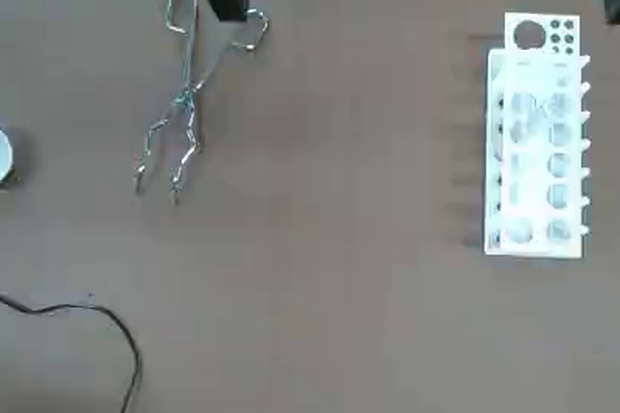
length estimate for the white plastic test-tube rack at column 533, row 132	22 cm.
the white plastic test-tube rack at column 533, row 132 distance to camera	54 cm.
